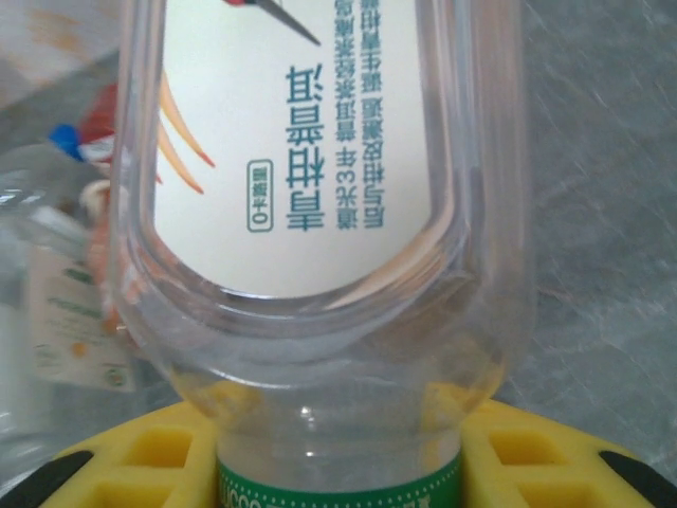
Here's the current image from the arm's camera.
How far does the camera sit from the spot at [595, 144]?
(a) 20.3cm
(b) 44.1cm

a

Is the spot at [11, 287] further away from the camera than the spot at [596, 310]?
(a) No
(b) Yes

b

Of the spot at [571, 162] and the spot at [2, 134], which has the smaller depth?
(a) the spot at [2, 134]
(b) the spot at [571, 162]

b

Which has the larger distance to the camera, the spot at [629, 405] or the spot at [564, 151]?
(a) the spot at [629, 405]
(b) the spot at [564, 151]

b

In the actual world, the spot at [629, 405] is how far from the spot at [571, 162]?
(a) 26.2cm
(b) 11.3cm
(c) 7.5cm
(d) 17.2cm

b

